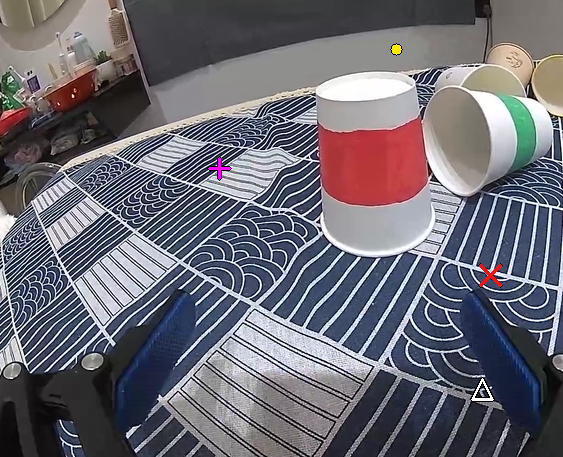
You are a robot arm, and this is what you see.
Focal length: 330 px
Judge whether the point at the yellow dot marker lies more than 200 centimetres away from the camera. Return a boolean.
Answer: false
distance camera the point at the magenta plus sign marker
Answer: 32.2 centimetres
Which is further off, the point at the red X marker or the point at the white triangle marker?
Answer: the point at the red X marker
